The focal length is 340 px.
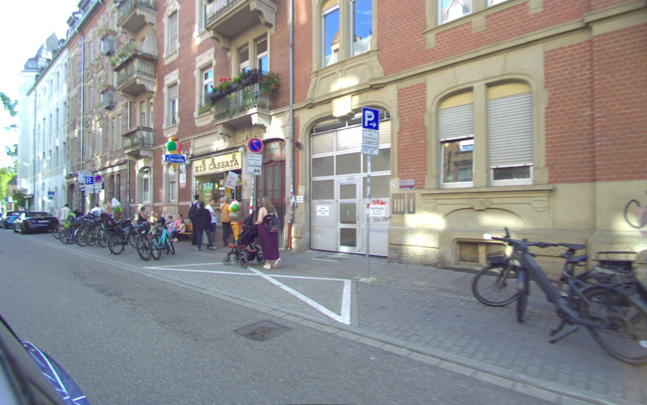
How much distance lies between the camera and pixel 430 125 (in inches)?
300

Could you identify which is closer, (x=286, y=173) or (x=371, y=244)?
(x=371, y=244)

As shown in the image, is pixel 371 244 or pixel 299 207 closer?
pixel 371 244

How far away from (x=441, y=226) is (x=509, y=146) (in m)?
2.06

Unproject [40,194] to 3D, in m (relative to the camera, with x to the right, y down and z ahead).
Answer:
(-30.67, -0.77, 37.12)

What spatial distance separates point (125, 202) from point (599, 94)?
70.3 feet

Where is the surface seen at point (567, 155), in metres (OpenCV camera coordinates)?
(4.41, -0.79, 5.97)

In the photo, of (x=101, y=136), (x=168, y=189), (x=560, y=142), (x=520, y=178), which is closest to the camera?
(x=560, y=142)

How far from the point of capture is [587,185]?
5779 mm

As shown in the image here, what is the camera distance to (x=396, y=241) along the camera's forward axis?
26.2ft

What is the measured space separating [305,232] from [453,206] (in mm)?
4537

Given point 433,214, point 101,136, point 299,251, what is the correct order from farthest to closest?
point 101,136
point 299,251
point 433,214

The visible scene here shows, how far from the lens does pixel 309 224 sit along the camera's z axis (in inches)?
409

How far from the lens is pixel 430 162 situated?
7598mm

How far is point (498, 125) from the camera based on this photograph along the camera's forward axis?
6869 millimetres

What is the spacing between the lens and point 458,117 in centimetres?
740

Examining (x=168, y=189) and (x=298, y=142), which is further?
(x=168, y=189)

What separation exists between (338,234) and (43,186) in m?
41.0

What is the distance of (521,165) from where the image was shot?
6.73m

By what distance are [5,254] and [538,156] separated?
1615cm

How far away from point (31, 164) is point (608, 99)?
53611mm

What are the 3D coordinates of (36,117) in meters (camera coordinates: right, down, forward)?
(-33.30, -9.61, 39.64)

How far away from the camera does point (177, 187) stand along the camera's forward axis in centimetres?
1574
